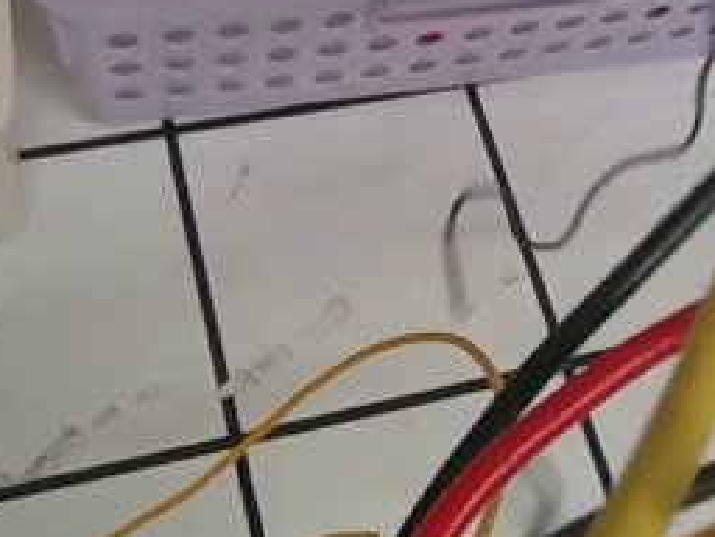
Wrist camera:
Relative to the camera, pixel (202, 264) sits at a depth of 32.9 centimeters.
Relative to the camera, pixel (138, 216) sits at a depth of 33.1 centimeters.
Relative to the camera, pixel (6, 482) sits at a depth of 29.9 centimeters.
Relative to the camera, pixel (222, 12) sits at a depth of 28.3 centimeters.
Relative to the camera, pixel (182, 34) sits at a depth of 29.6 centimeters.
